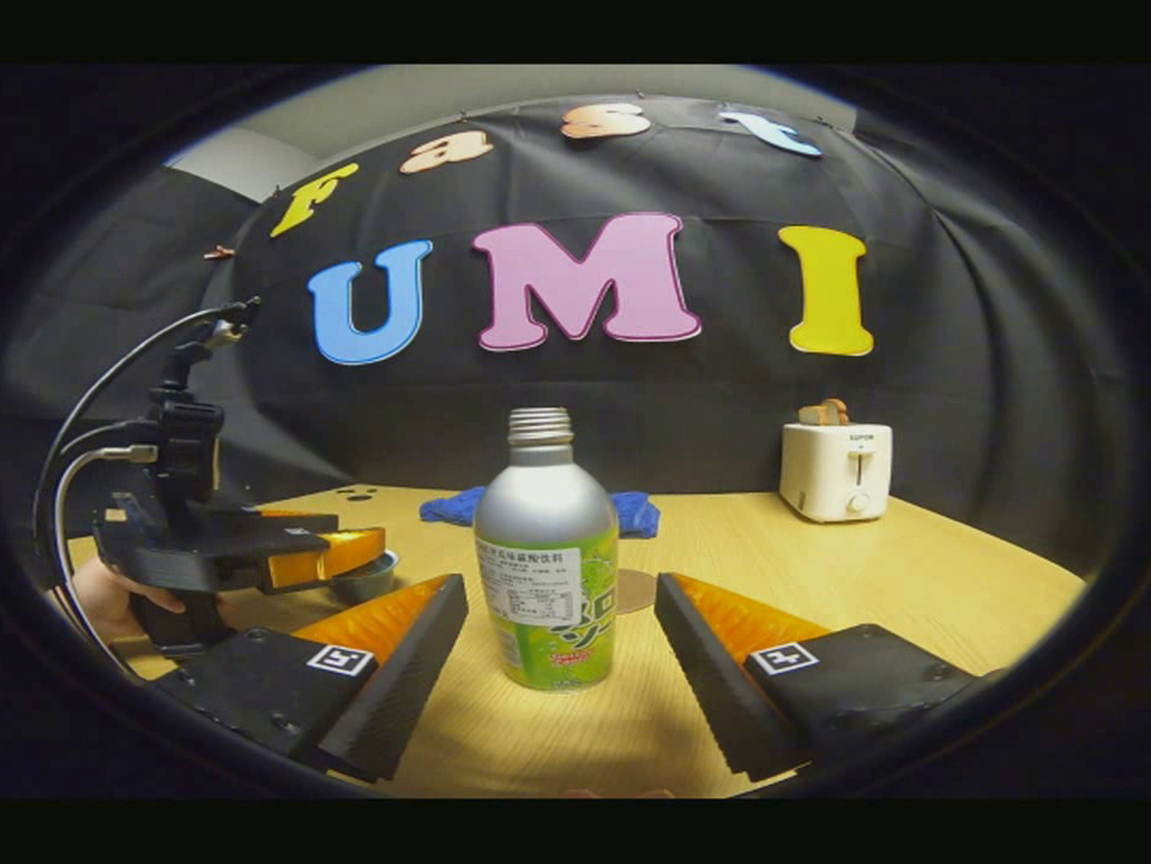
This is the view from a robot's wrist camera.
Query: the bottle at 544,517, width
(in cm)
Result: Around 6.3 cm
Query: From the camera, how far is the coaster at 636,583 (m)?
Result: Around 0.344 m
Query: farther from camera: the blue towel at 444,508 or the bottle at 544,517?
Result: The blue towel
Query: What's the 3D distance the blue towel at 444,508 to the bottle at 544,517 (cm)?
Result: Around 48.6 cm
